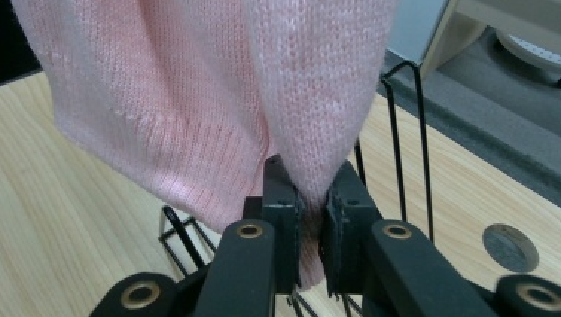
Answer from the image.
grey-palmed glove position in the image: not in the image
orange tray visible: no
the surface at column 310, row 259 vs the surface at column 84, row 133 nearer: the surface at column 310, row 259
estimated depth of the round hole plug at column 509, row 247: 306 mm
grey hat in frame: no
